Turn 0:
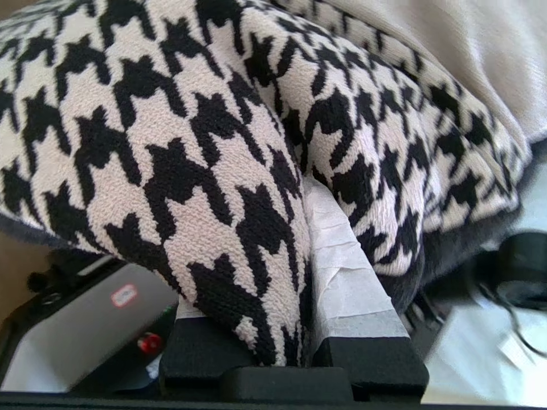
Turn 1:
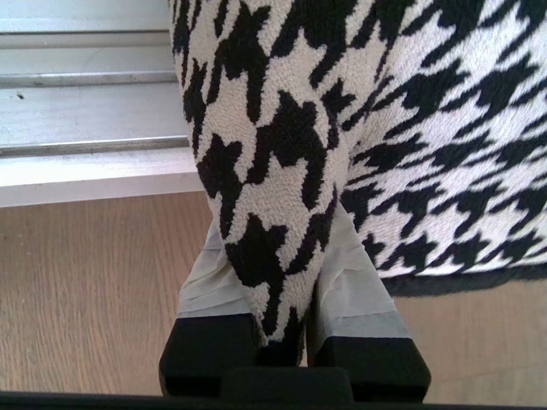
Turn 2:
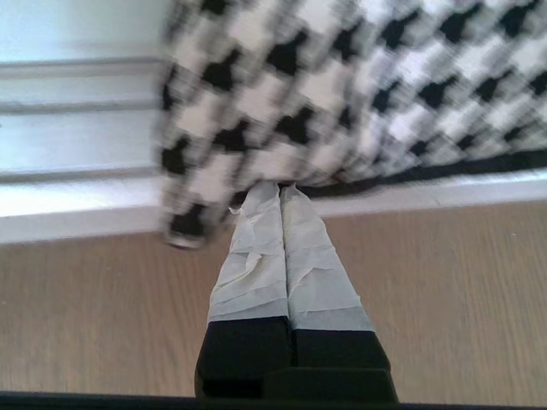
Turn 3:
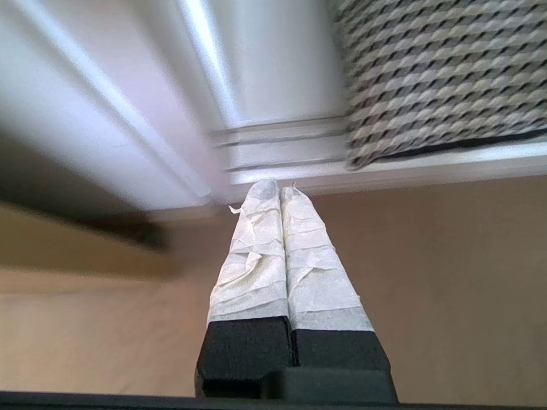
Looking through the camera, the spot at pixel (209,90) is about 412 millimeters away.
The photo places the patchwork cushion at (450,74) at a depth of 442 millimeters.
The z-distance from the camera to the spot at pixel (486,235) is 594 millimeters.
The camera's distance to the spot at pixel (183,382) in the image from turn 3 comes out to 556 millimeters.
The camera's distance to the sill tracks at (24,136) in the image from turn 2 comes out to 202 millimeters.
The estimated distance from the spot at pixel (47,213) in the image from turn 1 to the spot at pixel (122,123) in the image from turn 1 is 119 millimeters.
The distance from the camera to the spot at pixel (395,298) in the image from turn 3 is 578 millimeters.
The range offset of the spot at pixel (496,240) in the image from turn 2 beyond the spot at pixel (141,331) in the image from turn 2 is 63 millimeters.
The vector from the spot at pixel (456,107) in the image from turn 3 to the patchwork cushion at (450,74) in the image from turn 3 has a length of 39 millimeters.
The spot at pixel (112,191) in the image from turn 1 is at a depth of 251 millimeters.
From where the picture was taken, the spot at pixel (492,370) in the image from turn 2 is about 317 millimeters away.
